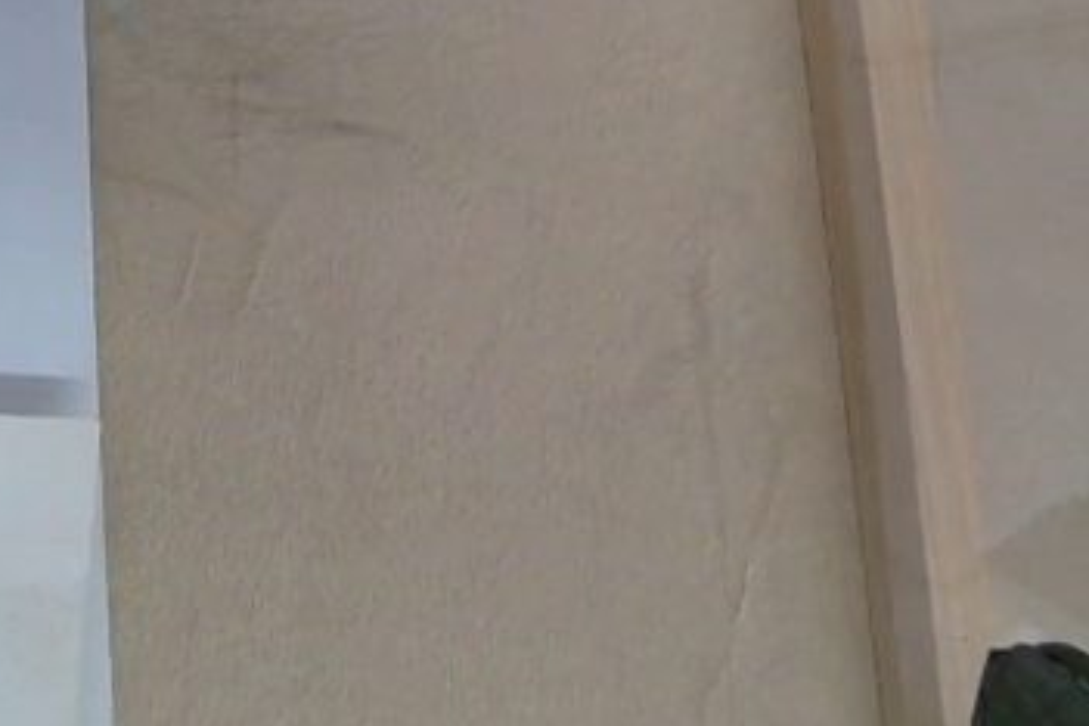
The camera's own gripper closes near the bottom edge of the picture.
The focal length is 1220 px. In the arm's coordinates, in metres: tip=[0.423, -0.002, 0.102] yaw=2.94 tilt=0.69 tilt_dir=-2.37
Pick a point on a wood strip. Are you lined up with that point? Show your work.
Wood strip: pixel (870, 60)
Spot straight below the gripper: (166, 585)
Offset right in the image ≈ 0.138 m
Offset up in the image ≈ 0.093 m
Image right, in the arm's axes = (cos(yaw), sin(yaw)) = (cos(2.94), sin(2.94)) = (-0.980, 0.200)
Image up, in the arm's axes = (-sin(yaw), cos(yaw)) = (-0.200, -0.980)
Move = offset right · image right + offset up · image up = 0.138 · (-0.980, 0.200) + 0.093 · (-0.200, -0.980) = (-0.154, -0.064) m
Target = tip + move = (0.423, -0.002) + (-0.154, -0.064) = (0.269, -0.066) m
Distance to move = √((-0.154)² + (-0.064)²) = 0.167 m
Lined up (within 0.02 m)? 0.167 ≥ 0.02, so no
